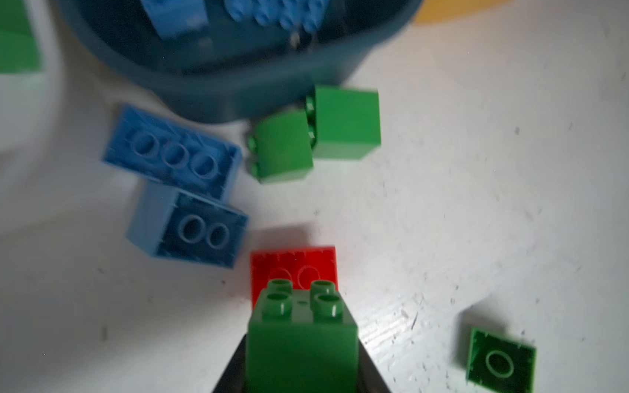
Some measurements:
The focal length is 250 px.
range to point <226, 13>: 16.5 centimeters
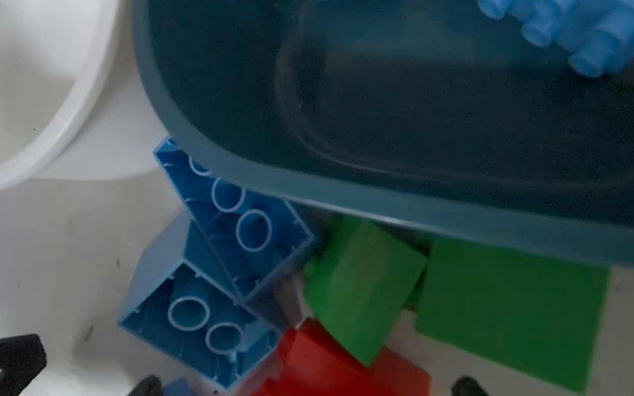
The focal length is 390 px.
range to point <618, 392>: 11.3 centimeters
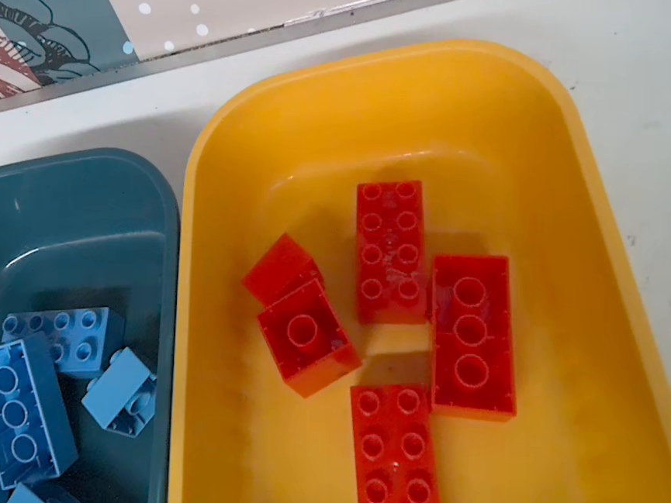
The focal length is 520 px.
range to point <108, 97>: 34.8 centimeters
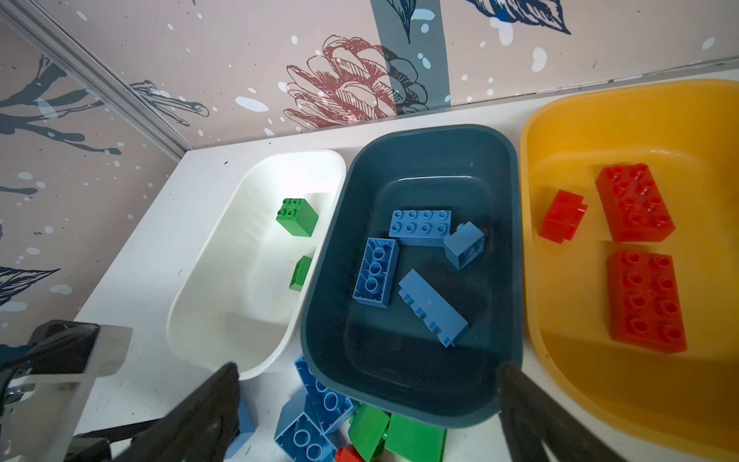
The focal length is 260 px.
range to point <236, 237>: 34.3 centimeters
